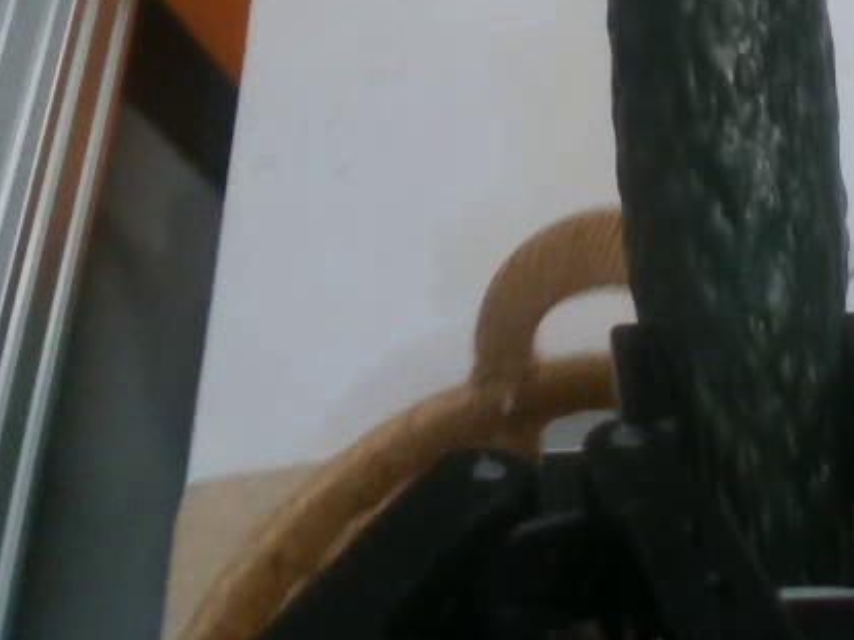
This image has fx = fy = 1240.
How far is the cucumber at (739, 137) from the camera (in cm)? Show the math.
Real span ≈ 2.8 cm
Edge pixels: (617, 144), (837, 132)
Span in pixels = √((837 − 617)² + (144 − 132)²) = 220 px
Distance from the camera = focal length × real span / span in pixels = 1240 × 2.8 / 220 = 15.8 cm
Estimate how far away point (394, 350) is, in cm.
47.0
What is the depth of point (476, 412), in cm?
37.4
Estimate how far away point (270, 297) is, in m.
0.50
